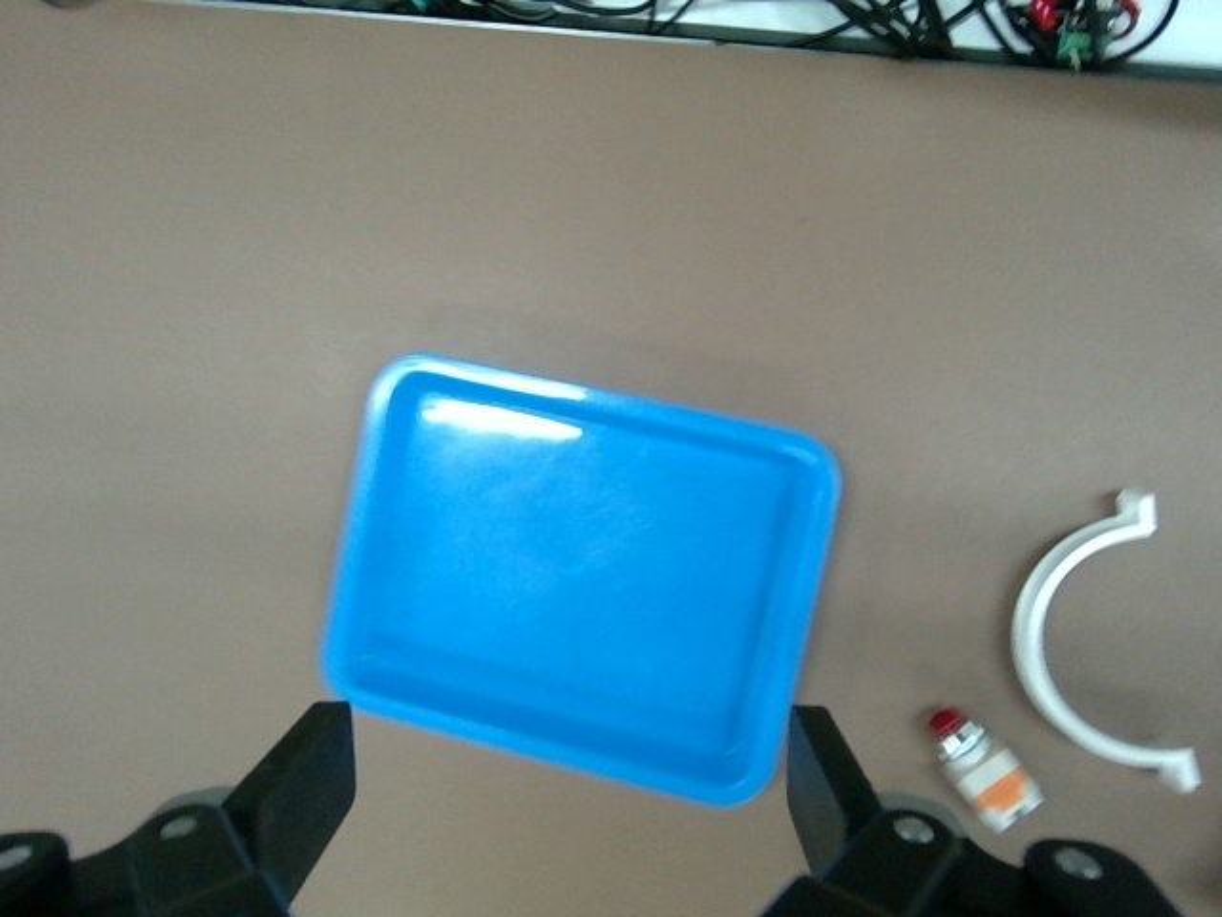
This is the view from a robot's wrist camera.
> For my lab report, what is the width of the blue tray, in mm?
335 mm
